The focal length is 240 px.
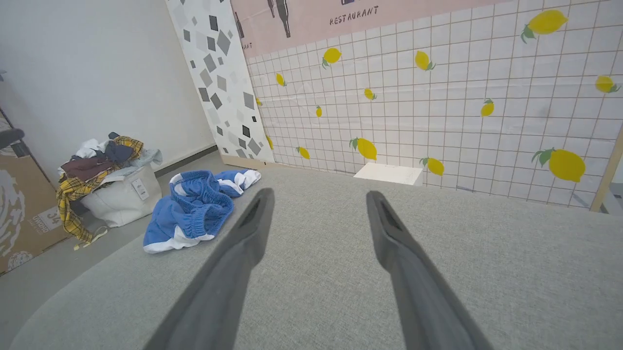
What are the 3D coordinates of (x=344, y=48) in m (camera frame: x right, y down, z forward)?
(0.121, -0.438, 0.830)

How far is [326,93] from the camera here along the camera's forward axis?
956 millimetres

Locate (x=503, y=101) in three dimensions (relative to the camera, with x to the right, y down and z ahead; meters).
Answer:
(0.523, -0.196, 0.633)

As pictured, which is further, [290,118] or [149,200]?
[149,200]

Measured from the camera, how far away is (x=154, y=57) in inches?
63.71

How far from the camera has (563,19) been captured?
498 mm

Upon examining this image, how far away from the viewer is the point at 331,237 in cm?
29.8

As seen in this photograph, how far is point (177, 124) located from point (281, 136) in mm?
1070

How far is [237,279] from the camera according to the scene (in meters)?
0.068

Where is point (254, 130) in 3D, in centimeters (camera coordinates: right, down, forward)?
(-30.4, -24.3, 133.2)

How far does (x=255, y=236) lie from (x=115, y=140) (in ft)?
4.906

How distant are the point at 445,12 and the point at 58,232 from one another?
6.228 feet

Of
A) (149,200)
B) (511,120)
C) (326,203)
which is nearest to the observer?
(326,203)

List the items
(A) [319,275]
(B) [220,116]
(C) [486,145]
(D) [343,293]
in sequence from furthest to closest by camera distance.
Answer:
(B) [220,116] > (C) [486,145] > (A) [319,275] > (D) [343,293]

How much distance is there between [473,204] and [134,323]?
42.3 centimetres

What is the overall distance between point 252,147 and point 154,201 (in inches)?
24.40

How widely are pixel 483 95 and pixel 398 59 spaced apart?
0.263 m

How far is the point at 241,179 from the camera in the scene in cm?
47.1

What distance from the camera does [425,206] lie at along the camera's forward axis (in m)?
0.325

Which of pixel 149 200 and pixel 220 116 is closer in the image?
pixel 149 200

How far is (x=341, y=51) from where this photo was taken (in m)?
0.843

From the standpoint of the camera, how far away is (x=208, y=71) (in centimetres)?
132.9

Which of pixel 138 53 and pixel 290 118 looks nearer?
pixel 290 118
